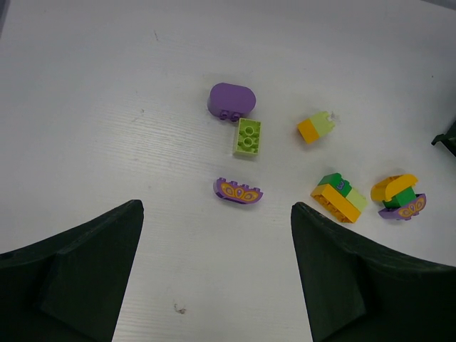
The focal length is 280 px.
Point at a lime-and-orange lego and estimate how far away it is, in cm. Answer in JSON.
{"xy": [325, 194], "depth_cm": 37.7}
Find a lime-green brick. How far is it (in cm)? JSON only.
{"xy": [353, 197], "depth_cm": 38.4}
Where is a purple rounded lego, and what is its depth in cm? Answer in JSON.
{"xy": [231, 102], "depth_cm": 37.0}
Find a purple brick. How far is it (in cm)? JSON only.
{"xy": [226, 190], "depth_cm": 35.2}
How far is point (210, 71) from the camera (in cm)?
40.5
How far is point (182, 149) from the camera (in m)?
0.381
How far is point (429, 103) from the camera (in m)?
0.470
